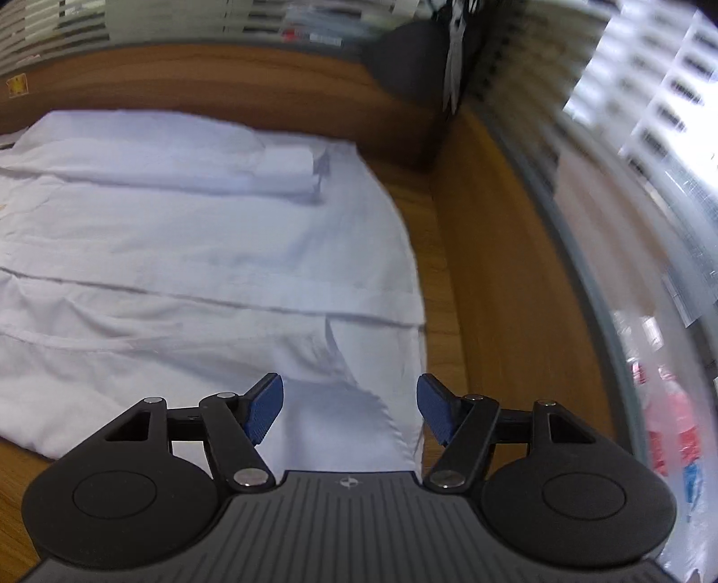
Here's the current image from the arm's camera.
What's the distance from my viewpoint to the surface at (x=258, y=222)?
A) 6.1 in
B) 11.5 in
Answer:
B) 11.5 in
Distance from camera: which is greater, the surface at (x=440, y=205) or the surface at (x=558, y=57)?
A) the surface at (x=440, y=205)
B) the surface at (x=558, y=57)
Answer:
A) the surface at (x=440, y=205)
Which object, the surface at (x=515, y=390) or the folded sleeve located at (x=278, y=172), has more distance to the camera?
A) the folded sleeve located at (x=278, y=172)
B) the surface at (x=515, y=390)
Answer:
A) the folded sleeve located at (x=278, y=172)
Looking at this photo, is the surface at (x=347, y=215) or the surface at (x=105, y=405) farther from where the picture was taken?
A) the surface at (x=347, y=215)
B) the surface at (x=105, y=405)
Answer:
A) the surface at (x=347, y=215)
